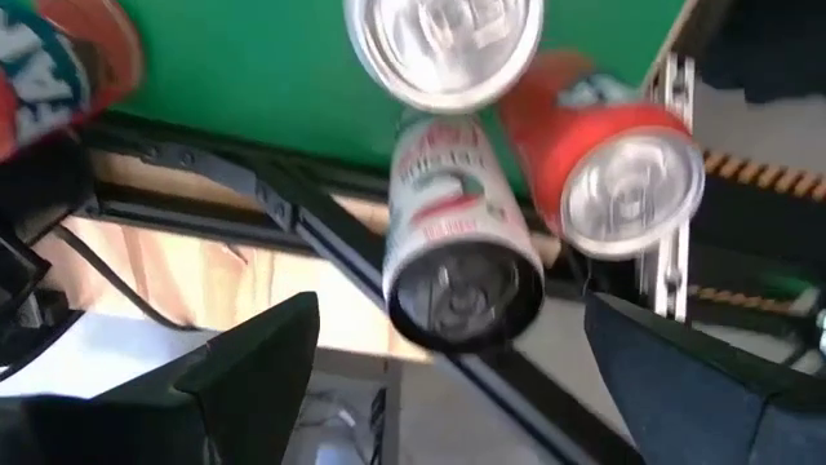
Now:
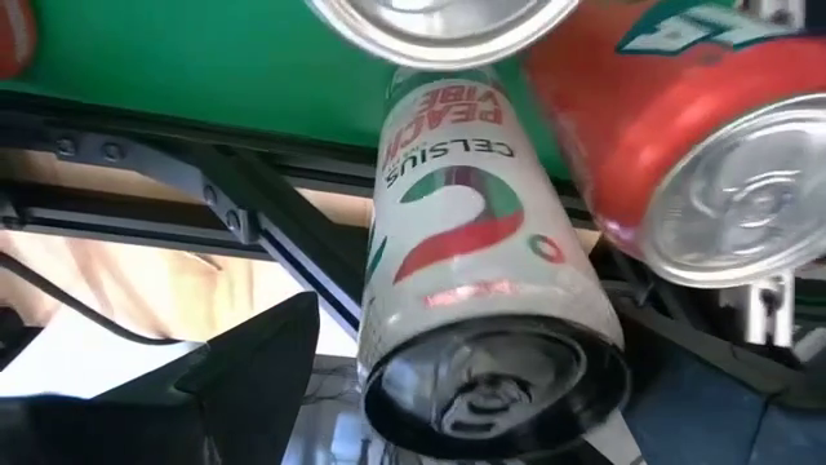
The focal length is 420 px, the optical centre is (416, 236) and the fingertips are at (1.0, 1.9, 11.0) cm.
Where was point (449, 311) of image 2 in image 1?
[437, 234]
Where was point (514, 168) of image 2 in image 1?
[482, 170]
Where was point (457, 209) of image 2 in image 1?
[445, 188]
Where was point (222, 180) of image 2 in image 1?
[274, 182]
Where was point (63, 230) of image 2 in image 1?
[129, 221]
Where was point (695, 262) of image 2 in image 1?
[597, 236]
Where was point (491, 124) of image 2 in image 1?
[470, 146]
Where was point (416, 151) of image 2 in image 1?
[423, 158]
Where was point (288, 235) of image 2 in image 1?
[322, 221]
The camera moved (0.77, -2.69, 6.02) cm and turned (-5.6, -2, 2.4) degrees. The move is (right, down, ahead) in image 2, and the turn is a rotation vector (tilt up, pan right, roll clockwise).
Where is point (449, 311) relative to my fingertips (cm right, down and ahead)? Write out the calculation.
Same point in image 1: (437, 234)
Lens distortion: small
Corrected for the turn = (437, 234) rotated by (5.6, 2, -2.4) degrees = (451, 192)
Disparity in y = 192 − 311 = -119 px
Pixels from centre = 192 − 236 = -44 px
Depth = (focal length × move down − pixels from centre × move ahead) ÷ disparity = (420 × (-2.69) − (-44) × 6.02) ÷ (-119) = (-1129.8 − (-264.88)) ÷ (-119) = -864.92 ÷ (-119) = 7.3 cm
Right of the camera = (x − centre x) × depth ÷ focal length = (449 − 416) × 7.3 ÷ 420 = 0.6 cm
Down from the camera = (y − centre y) × depth ÷ focal length = (311 − 236) × 7.3 ÷ 420 = 1.3 cm
From the fingertips = (right, down, depth) − fingertips = (0.6, 1.3, 7.3) − (1.0, 1.9, 11.0) = (-0.4, -0.6, -3.7) cm
Between the fingers? no
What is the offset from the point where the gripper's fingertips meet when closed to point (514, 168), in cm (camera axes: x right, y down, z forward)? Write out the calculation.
Same point in image 1: (482, 170)
Lens distortion: small
Corrected for the turn = (482, 170) rotated by (5.6, 2, -2.4) degrees = (495, 123)
Disparity in y = 123 − 168 = -45 px
Pixels from centre = 123 − 236 = -113 px
Depth = (focal length × move down − pixels from centre × move ahead) ÷ disparity = (420 × (-2.69) − (-113) × 6.02) ÷ (-45) = (-1129.8 − (-680.26)) ÷ (-45) = -449.54 ÷ (-45) = 10.0 cm
Right of the camera = (x − centre x) × depth ÷ focal length = (514 − 416) × 10.0 ÷ 420 = 2.3 cm
Down from the camera = (y − centre y) × depth ÷ focal length = (168 − 236) × 10.0 ÷ 420 = -1.6 cm
From the fingertips = (right, down, depth) − fingertips = (2.3, -1.6, 10.0) − (1.0, 1.9, 11.0) = (1.3, -3.5, -1.0) cm
Between the fingers? no
